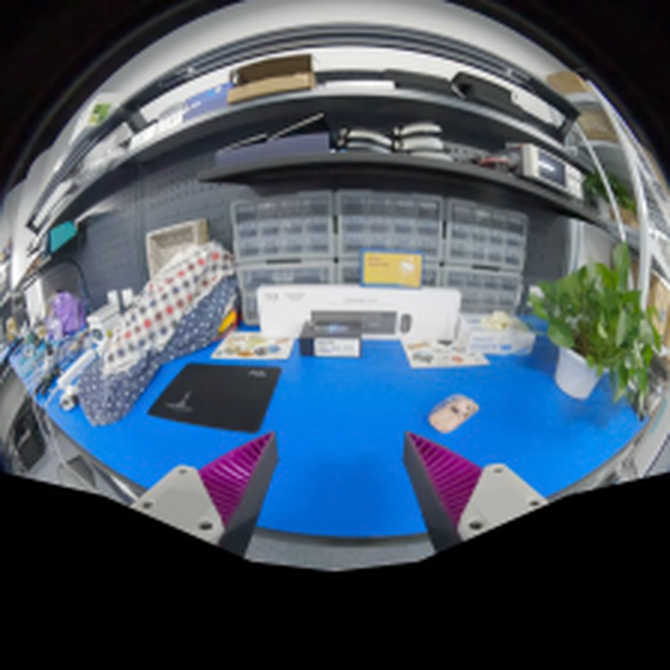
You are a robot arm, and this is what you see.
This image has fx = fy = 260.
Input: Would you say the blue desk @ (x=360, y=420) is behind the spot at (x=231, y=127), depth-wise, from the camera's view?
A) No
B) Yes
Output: A)
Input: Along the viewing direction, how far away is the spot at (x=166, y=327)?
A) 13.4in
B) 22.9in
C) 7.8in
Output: B)
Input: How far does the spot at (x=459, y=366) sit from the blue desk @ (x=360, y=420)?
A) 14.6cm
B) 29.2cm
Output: B)
